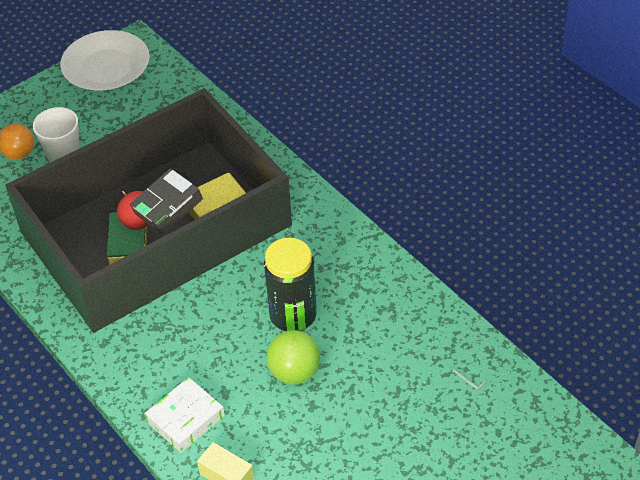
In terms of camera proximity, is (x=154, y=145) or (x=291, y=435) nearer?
(x=291, y=435)

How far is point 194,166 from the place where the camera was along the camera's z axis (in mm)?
2226

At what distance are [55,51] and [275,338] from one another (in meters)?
1.94

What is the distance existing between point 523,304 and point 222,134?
1.07 metres

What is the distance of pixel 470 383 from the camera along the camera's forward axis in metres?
1.92

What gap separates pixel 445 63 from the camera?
350.5 cm

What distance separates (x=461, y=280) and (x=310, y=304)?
3.667 feet

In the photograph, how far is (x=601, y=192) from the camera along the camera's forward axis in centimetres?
318.1

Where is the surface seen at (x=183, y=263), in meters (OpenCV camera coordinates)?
(-0.219, 0.038, 2.026)

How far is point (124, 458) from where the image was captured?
8.973ft

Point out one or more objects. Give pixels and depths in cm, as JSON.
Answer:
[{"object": "plate", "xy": [104, 60], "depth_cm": 241.0}, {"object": "jar", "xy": [290, 284], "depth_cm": 189.3}]

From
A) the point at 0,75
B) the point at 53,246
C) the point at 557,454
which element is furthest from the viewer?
the point at 0,75

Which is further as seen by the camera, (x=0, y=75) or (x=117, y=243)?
(x=0, y=75)

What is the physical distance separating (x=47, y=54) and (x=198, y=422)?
1985mm

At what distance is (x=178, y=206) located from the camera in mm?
2006

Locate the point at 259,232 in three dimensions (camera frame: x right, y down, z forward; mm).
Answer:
(-100, -12, 2094)

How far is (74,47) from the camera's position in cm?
241.7

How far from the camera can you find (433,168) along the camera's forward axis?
10.671ft
